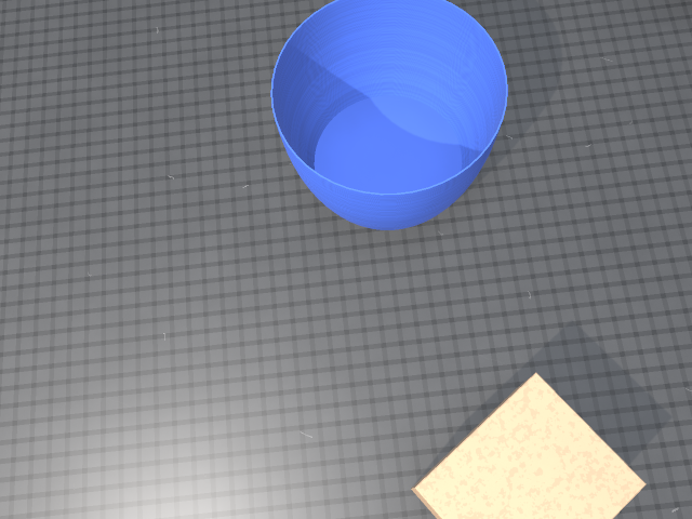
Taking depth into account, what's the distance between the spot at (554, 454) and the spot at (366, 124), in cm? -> 35.0
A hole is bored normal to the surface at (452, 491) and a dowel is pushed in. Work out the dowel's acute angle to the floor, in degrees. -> 90
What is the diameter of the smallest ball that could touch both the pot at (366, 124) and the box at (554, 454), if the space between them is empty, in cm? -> 15.0
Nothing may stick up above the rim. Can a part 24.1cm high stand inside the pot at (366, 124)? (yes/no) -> No
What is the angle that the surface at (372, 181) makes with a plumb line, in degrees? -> 90
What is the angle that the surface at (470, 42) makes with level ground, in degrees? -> 87
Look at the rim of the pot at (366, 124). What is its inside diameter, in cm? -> 18.1
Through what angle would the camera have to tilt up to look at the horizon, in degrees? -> 71
